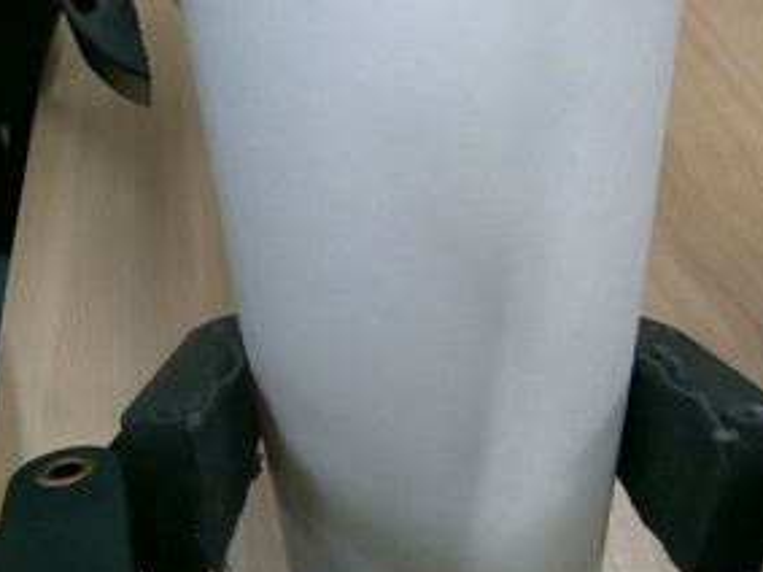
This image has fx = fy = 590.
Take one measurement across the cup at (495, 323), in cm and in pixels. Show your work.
Real span ≈ 5.0 cm
Endpoints: (241, 323), (637, 323)
Span in the image = 637 - 241 = 396 px
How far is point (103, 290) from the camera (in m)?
0.24
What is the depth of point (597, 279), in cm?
6.5
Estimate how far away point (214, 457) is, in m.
0.07
